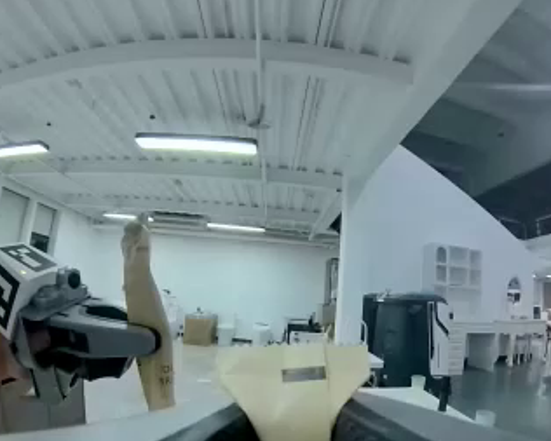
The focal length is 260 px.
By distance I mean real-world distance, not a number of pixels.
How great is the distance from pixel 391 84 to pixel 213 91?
144.6 cm

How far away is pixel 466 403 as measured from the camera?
71.69 inches

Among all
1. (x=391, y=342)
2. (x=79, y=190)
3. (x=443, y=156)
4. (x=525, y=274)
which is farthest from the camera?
(x=443, y=156)

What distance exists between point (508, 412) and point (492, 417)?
182.3 cm

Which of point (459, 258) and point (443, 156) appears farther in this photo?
point (443, 156)

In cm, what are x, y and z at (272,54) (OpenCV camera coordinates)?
(-3.0, -109.1, 162.9)

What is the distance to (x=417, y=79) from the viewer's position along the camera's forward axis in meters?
1.520

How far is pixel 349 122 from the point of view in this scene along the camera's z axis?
2.438m

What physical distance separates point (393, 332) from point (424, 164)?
10.411ft

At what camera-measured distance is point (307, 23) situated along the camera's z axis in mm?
1518

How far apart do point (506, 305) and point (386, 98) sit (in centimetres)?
429.3

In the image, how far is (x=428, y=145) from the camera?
24.312 ft

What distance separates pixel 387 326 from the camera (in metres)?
2.310

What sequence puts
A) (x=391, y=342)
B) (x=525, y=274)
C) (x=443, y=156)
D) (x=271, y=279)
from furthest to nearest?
(x=443, y=156) → (x=271, y=279) → (x=525, y=274) → (x=391, y=342)

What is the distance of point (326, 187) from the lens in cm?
347.0

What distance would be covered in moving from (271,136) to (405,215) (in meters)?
2.396

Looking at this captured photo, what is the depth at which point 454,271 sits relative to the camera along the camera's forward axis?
11.390 ft

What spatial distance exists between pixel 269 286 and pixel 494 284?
4771mm

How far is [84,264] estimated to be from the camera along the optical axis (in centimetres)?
590.9

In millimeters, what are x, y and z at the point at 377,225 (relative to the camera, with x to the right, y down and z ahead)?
(1492, 53, 3691)

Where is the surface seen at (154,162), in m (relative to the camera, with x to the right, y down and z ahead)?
(-1.680, -0.825, 3.548)

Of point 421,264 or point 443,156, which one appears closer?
point 421,264

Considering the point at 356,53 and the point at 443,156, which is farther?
the point at 443,156
